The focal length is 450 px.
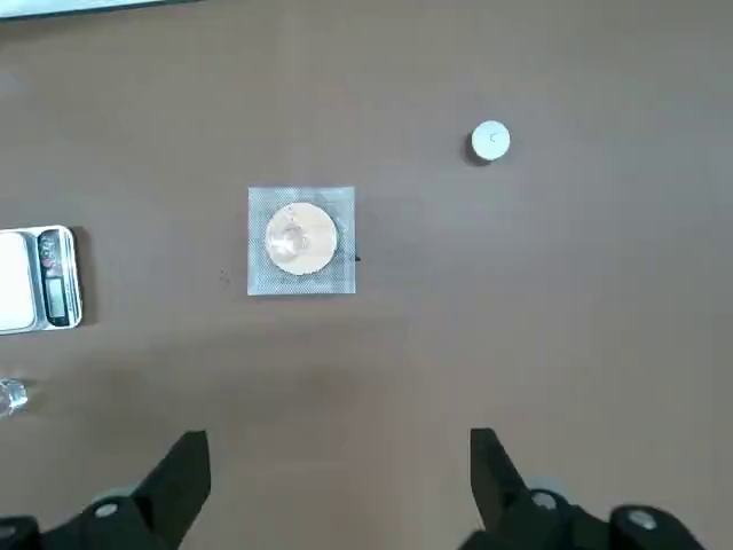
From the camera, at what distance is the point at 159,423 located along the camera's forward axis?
661 millimetres

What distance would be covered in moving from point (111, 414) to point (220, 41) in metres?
0.57

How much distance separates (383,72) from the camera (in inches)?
24.78

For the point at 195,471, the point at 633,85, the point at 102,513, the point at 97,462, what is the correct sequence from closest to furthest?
the point at 102,513
the point at 195,471
the point at 633,85
the point at 97,462

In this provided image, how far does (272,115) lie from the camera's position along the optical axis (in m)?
0.64

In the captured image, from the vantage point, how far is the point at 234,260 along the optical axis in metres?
0.65

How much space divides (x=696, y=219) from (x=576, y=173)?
18.5cm

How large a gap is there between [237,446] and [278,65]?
1.840 ft

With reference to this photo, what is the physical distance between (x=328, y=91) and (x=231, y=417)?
49.8 centimetres

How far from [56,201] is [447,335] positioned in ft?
1.99

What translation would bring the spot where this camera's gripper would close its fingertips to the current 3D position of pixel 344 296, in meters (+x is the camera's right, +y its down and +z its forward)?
(-0.026, -0.027, 0.491)

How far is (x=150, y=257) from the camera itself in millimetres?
649

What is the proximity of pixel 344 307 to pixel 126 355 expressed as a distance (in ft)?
1.09

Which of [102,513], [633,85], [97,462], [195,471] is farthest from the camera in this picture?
[97,462]

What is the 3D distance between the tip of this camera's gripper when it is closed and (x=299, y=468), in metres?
0.56

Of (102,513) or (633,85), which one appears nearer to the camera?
(102,513)

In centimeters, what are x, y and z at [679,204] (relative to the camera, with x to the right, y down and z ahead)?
(44.6, -10.4, 62.9)

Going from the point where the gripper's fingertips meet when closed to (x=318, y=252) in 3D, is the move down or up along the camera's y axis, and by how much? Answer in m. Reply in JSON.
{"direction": "up", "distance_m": 0.083}

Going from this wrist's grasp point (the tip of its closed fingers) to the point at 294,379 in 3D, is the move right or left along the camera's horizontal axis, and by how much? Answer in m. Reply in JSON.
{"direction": "left", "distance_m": 0.099}

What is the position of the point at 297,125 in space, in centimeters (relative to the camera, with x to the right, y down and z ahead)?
(-10.2, -21.8, 63.6)

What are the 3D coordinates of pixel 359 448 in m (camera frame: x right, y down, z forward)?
(-0.013, 0.255, 0.657)

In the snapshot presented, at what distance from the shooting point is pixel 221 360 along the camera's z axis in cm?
65.5

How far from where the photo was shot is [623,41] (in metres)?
0.62

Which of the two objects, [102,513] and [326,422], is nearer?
[102,513]

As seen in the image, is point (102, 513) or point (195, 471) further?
point (195, 471)

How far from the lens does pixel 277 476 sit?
2.172 feet

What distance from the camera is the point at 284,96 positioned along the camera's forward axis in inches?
24.97
